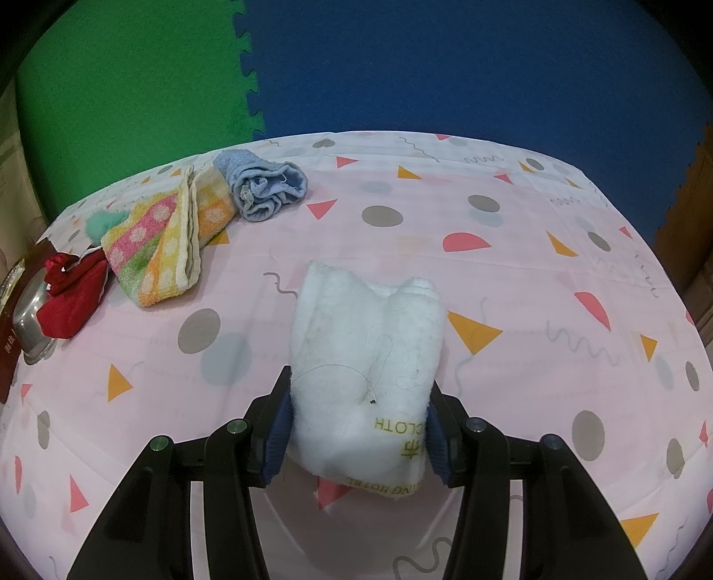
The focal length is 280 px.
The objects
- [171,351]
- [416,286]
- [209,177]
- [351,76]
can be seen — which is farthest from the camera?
[351,76]

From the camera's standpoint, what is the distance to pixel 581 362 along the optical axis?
11.9cm

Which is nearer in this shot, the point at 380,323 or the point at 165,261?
the point at 380,323

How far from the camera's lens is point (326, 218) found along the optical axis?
20.9 centimetres

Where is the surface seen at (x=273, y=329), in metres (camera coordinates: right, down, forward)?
(-0.044, 0.015, 0.144)

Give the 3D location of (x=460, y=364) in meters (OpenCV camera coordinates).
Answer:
(0.052, 0.031, 0.126)

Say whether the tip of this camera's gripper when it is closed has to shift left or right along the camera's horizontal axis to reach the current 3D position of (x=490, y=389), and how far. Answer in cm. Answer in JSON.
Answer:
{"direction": "right", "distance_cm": 6.5}

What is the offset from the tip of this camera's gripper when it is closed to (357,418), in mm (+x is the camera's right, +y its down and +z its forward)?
(0, 3, -41)

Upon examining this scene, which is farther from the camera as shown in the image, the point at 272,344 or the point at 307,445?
the point at 272,344

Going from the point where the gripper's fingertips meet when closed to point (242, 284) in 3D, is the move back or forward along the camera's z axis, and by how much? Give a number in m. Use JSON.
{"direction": "forward", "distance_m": 0.038}

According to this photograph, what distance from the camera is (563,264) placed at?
17.1 cm

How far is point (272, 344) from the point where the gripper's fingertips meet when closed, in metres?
0.047

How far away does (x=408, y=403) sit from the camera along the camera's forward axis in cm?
8.7

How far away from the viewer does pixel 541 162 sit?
0.313 meters

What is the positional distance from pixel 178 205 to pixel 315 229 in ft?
0.361

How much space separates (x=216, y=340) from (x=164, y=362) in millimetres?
38

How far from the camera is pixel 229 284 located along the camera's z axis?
167 millimetres

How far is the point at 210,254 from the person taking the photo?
0.190m

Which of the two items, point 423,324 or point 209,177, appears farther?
point 209,177

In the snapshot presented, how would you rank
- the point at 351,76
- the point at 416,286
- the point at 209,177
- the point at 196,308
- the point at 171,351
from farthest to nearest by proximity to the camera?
the point at 351,76 > the point at 209,177 > the point at 196,308 > the point at 171,351 > the point at 416,286

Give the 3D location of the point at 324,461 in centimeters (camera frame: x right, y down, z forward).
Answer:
(-1.1, 5.8, 8.7)

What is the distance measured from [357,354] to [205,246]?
0.563 feet

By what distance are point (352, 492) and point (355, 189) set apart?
0.232m

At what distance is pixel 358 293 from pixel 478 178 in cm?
24.6

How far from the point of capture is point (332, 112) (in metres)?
0.341

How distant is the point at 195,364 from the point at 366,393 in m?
0.099

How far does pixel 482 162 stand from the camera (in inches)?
11.37
